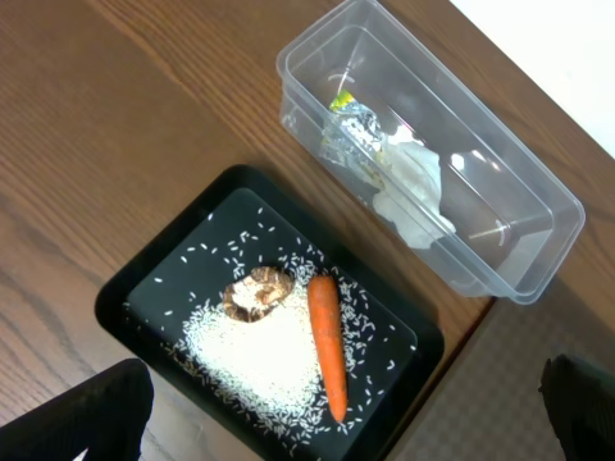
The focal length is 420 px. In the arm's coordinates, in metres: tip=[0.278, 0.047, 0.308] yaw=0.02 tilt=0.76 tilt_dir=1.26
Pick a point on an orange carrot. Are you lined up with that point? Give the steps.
Orange carrot: at (324, 306)
Going straight down, the gripper lands at: (245, 346)
Offset right in the image: about 0.067 m
Offset up in the image: about 0.037 m
Image right, in the arm's axes = (cos(yaw), sin(yaw)) = (cos(0.02), sin(0.02)) = (1.000, 0.020)
Image up, in the arm's axes = (-sin(yaw), cos(yaw)) = (-0.020, 1.000)
Move = offset right * image right + offset up * image up = 0.067 * (1.000, 0.020) + 0.037 * (-0.020, 1.000) = (0.066, 0.038) m
Goal = tip + move = (0.278, 0.047) + (0.066, 0.038) = (0.344, 0.085) m
Distance to move = sqrt(0.066^2 + 0.038^2) = 0.076 m
Lined up (within 0.02 m)? 0.076 >= 0.02, so no
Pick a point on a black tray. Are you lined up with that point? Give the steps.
Black tray: at (241, 202)
Going straight down, the gripper lands at: (245, 346)
Offset right in the image: about -0.014 m
Offset up in the image: about 0.137 m
Image right, in the arm's axes = (cos(yaw), sin(yaw)) = (cos(0.02), sin(0.02)) = (1.000, 0.020)
Image up, in the arm's axes = (-sin(yaw), cos(yaw)) = (-0.020, 1.000)
Move = offset right * image right + offset up * image up = -0.014 * (1.000, 0.020) + 0.137 * (-0.020, 1.000) = (-0.017, 0.137) m
Goal = tip + move = (0.278, 0.047) + (-0.017, 0.137) = (0.261, 0.184) m
Distance to move = sqrt((-0.017)^2 + 0.137^2) = 0.138 m
Lined up (within 0.02 m)? 0.138 >= 0.02, so no
